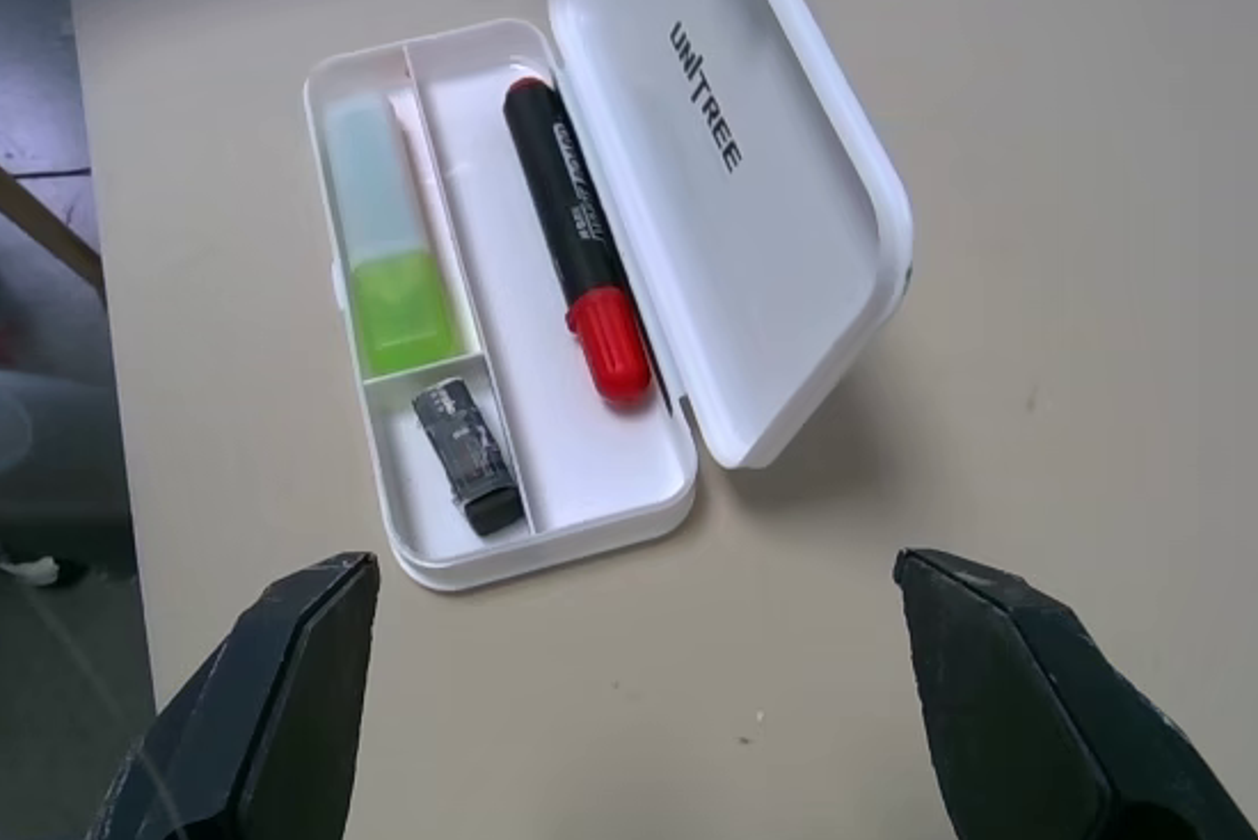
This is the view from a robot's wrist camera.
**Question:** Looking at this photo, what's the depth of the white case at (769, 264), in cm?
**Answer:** approx. 21.6 cm

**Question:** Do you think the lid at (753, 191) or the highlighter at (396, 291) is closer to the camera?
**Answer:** the lid

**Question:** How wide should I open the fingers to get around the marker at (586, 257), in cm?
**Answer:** approx. 1.9 cm

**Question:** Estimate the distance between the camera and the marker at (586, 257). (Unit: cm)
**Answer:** approx. 26.7 cm

